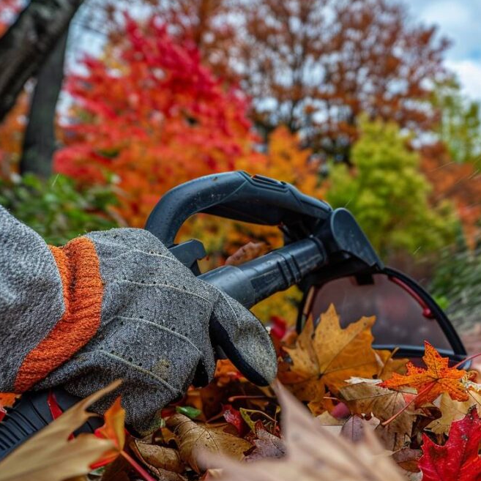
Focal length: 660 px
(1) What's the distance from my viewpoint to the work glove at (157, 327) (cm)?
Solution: Roughly 47.2 centimeters.
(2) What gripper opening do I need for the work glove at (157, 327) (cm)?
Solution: roughly 11.9 centimeters
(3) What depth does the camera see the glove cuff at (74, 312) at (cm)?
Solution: Somewhere near 45.5 centimeters.
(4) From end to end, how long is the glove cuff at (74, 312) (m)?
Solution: Best guess, 0.109 meters.
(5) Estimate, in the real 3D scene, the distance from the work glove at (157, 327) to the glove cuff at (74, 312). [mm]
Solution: 57 millimeters or so.
